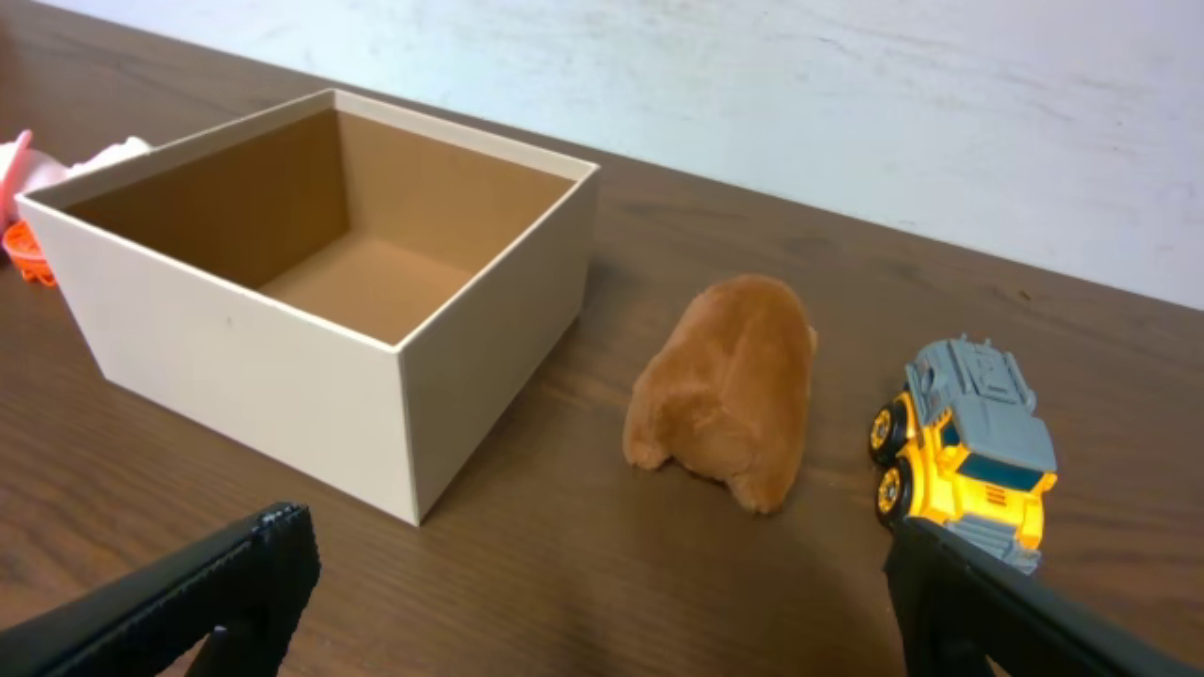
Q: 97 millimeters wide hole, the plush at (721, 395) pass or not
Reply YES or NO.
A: YES.
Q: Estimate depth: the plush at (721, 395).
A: 258 millimeters.
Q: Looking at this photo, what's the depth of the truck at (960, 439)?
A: 255 millimeters.
